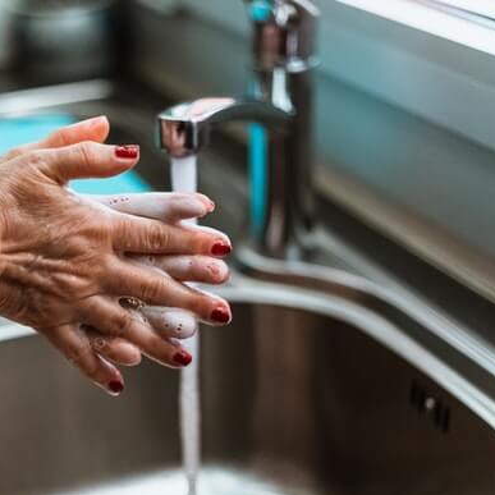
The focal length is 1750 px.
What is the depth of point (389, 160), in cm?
154.3
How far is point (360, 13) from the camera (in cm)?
151.8
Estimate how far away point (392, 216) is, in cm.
154.7
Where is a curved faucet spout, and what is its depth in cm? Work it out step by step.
Pixel: (207, 114)
Endpoints: (157, 132), (292, 113)
Size in pixels = sqrt((292 - 157)^2 + (132 - 113)^2) = 136 px
True size ≈ 10.5 cm
Distance = focal length * true size / size in pixels = 1750 * 10.5 / 136 = 135.1 cm
